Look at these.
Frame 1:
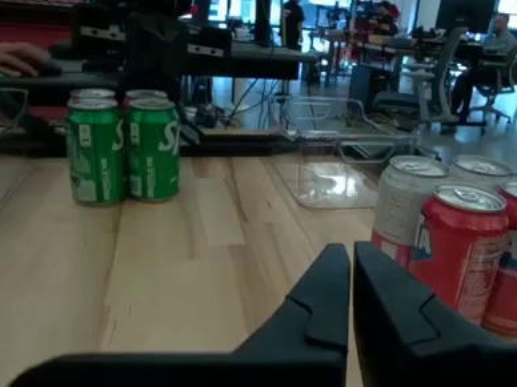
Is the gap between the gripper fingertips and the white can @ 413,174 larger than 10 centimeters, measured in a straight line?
yes

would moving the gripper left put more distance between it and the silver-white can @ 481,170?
yes

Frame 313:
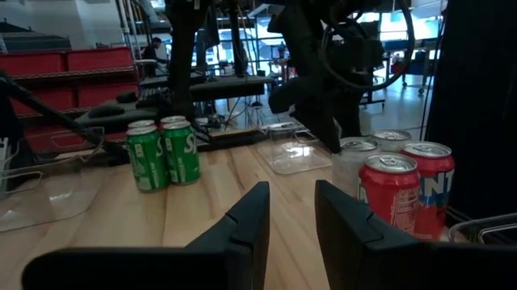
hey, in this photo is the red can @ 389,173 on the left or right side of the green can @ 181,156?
right

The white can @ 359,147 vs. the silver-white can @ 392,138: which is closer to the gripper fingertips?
white can

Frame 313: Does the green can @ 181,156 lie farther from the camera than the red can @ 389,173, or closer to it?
farther

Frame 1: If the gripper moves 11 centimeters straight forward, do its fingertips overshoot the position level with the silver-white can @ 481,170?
no

